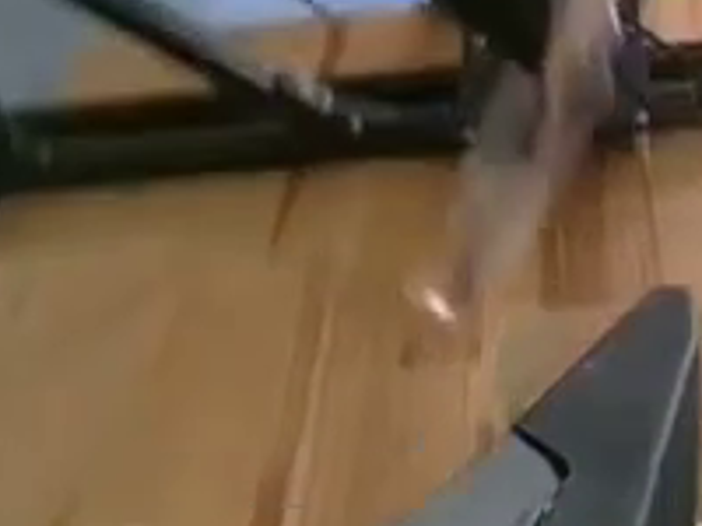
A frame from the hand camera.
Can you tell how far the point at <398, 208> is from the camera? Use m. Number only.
0.716
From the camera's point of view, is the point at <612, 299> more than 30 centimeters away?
yes
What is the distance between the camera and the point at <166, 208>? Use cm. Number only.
76.6
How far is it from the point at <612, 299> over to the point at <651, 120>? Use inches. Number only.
6.3
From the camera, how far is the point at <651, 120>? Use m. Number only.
0.717
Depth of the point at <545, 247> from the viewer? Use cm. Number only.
65.9
